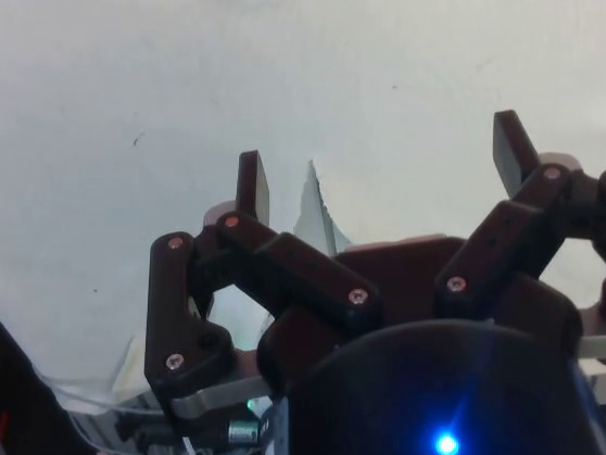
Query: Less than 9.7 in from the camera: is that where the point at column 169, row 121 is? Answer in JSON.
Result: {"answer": false}
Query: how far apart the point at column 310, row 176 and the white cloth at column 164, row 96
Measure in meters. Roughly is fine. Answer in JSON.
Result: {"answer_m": 0.15}
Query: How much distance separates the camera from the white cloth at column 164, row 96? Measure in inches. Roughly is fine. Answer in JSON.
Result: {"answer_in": 22}
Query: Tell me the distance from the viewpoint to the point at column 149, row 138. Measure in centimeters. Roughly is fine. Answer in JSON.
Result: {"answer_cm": 58}
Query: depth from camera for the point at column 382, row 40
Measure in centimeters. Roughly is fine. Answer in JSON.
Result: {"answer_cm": 52}
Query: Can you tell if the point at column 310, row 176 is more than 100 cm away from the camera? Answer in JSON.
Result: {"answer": false}
